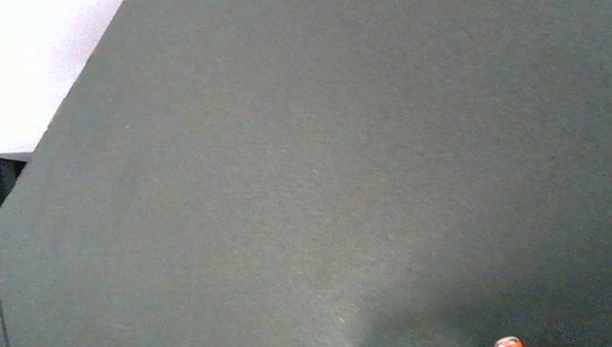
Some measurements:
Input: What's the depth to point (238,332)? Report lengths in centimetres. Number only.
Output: 16.2
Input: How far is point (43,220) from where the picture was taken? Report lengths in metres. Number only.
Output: 0.271
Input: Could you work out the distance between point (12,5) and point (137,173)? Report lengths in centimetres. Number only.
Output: 18.3
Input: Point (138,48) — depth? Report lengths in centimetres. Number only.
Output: 23.4
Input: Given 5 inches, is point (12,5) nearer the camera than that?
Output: nope
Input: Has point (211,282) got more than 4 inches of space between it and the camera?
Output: yep
